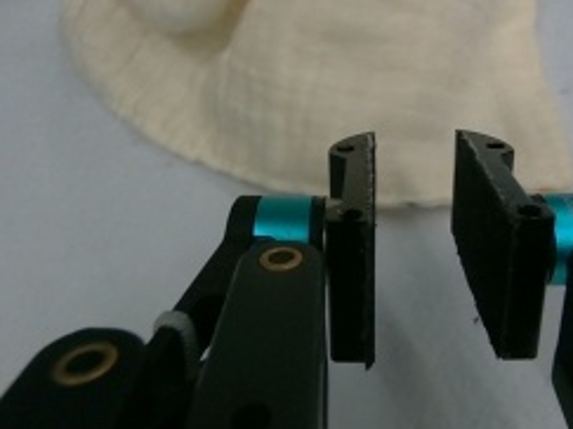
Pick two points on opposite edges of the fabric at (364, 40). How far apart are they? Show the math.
Real size: about 15.7 cm
Endpoints: (69, 40), (534, 40)
Size in the image = 534 - 69 = 465 px
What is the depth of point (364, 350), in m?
0.079
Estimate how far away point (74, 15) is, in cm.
18.4
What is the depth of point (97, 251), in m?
0.140
